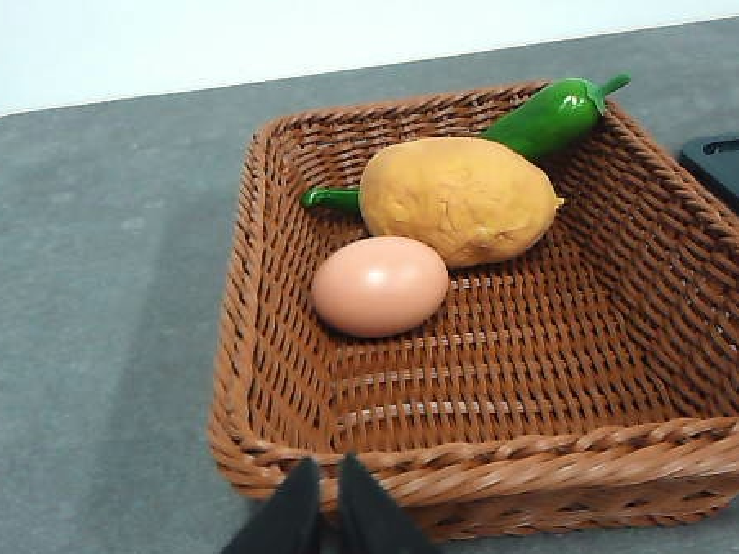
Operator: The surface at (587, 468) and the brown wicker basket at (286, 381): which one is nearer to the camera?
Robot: It looks like the surface at (587, 468) is nearer.
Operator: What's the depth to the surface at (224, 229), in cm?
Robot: It's 45.4 centimeters away.
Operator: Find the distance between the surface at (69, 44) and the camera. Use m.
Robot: Around 0.665 meters.
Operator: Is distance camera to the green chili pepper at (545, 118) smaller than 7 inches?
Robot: no
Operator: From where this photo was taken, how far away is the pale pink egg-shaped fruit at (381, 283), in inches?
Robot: About 12.1 inches from the camera.
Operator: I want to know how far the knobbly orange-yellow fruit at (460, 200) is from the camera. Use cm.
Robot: Its depth is about 33.6 centimeters.
